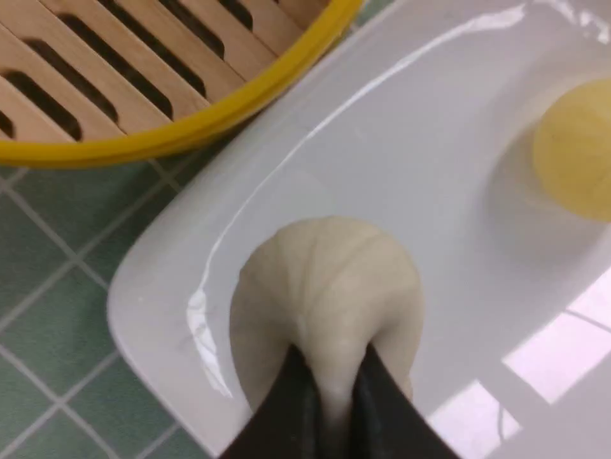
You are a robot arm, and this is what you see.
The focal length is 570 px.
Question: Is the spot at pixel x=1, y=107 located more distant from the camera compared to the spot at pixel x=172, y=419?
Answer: No.

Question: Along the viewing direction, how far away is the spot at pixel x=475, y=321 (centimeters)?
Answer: 23.8

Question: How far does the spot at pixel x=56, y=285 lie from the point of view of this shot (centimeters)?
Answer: 22.6

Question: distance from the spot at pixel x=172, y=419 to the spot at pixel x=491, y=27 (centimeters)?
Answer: 20.1

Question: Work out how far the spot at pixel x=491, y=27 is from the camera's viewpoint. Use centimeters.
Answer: 22.5

